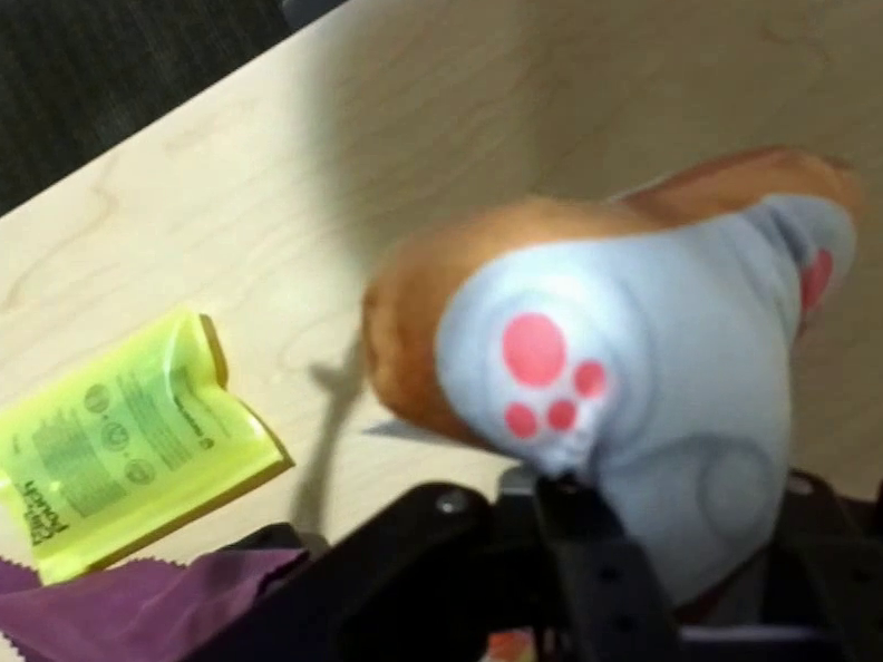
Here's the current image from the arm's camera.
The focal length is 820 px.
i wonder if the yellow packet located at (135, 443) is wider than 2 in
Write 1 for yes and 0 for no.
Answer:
1
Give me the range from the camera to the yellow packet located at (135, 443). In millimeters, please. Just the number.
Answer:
264
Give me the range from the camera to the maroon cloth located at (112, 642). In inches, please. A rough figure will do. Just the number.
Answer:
9
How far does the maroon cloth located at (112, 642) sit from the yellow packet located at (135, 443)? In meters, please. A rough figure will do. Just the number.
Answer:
0.06
